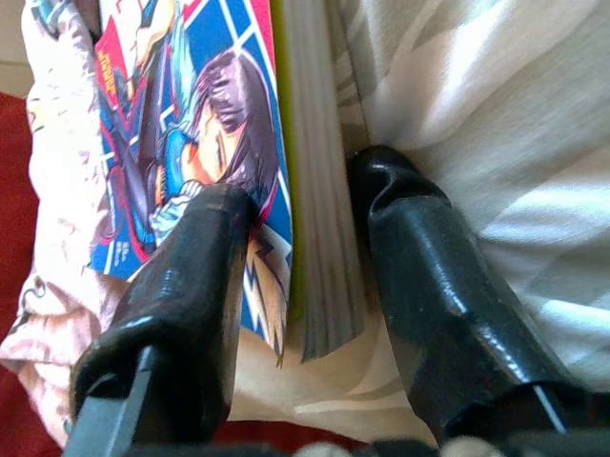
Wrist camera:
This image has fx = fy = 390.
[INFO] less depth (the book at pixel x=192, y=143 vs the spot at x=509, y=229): The spot at x=509, y=229.
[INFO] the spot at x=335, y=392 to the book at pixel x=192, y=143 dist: 3.6 inches.
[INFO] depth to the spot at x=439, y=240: 2.7 inches.
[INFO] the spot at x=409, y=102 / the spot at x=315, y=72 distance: 0.9 inches.
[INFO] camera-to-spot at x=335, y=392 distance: 4.5 inches.
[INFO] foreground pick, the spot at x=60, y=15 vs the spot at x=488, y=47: The spot at x=488, y=47.
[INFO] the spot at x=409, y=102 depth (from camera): 3.4 inches.
